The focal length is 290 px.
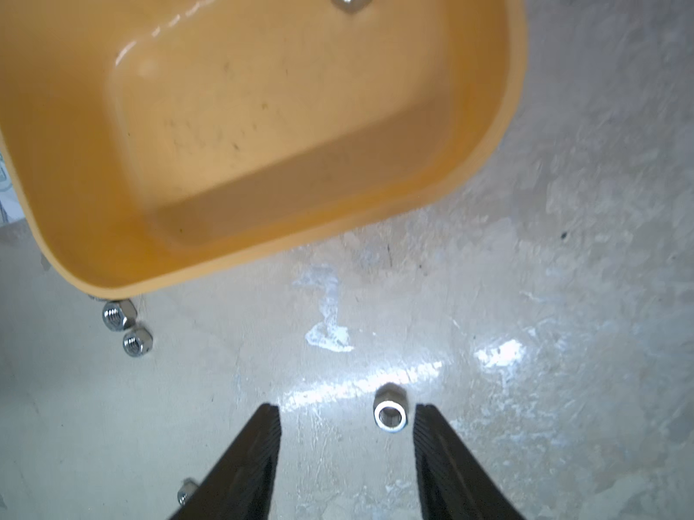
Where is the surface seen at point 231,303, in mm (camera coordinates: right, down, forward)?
(-86, 30, 218)

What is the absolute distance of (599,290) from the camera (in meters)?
0.167

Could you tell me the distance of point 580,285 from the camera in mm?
168

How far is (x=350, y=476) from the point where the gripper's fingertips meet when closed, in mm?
158

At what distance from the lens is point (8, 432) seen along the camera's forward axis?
0.294 metres

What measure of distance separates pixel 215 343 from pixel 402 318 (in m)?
0.144

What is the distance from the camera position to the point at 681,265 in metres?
0.157

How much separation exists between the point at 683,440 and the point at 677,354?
49mm

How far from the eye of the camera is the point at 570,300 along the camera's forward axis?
171 mm

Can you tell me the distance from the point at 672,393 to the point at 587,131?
0.480ft

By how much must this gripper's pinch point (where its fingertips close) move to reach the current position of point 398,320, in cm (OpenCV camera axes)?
(3.4, -1.3, 9.8)

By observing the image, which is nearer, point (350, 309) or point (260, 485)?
point (260, 485)

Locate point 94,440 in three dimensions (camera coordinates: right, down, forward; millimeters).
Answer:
(-233, 155, 269)

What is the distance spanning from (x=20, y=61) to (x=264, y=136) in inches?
5.19

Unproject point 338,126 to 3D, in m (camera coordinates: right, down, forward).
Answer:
(-0.005, -0.076, 0.178)

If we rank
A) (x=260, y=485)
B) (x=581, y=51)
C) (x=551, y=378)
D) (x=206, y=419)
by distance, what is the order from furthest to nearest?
(x=206, y=419) > (x=551, y=378) > (x=581, y=51) > (x=260, y=485)

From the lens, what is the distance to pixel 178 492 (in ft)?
0.835

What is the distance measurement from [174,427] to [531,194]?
0.312 m

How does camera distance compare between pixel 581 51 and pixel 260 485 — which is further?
pixel 581 51

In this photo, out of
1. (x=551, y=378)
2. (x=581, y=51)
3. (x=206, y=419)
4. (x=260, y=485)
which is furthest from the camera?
(x=206, y=419)

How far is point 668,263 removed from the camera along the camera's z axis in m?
0.158

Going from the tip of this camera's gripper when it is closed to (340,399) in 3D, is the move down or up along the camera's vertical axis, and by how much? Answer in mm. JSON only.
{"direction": "down", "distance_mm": 43}

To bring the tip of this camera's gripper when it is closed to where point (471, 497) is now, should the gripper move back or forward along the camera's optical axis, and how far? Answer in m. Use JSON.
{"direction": "back", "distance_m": 0.035}

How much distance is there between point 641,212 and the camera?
6.18 inches

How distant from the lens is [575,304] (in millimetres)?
170

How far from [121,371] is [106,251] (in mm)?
127
